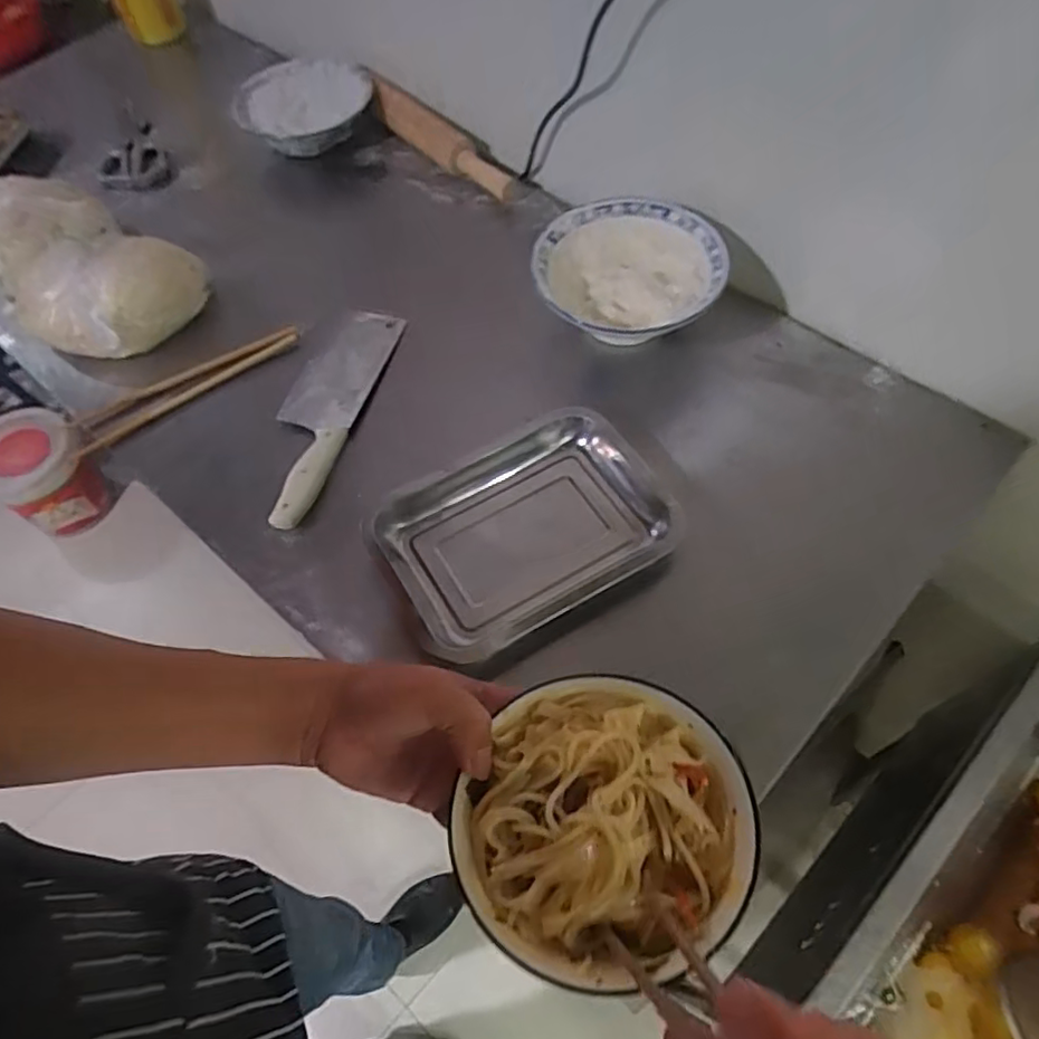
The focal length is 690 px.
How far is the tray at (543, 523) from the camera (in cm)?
63.4
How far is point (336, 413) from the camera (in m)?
0.690
